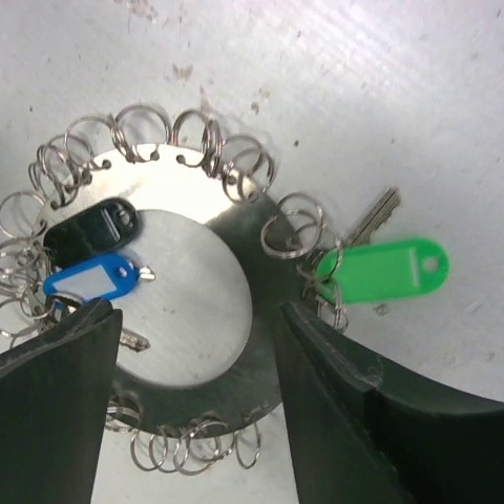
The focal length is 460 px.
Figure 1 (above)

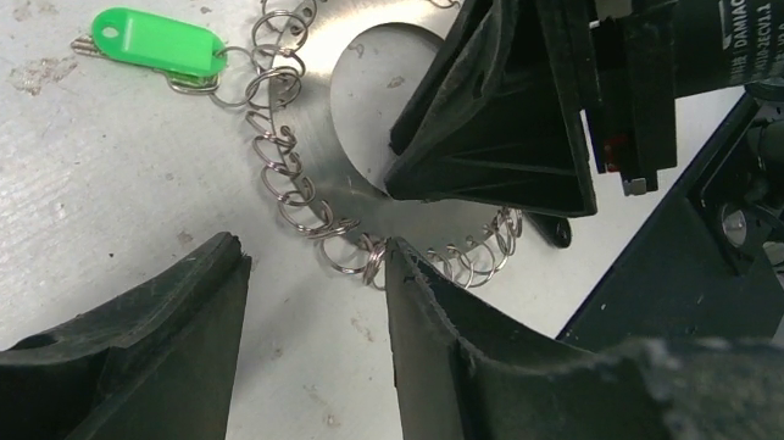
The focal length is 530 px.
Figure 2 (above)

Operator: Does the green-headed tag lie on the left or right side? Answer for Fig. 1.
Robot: right
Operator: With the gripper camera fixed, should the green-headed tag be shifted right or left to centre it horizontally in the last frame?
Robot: right
